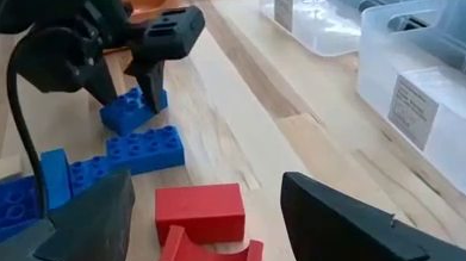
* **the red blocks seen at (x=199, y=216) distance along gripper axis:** 124 millimetres
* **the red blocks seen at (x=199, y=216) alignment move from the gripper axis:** 4 millimetres to the right, then 93 millimetres down
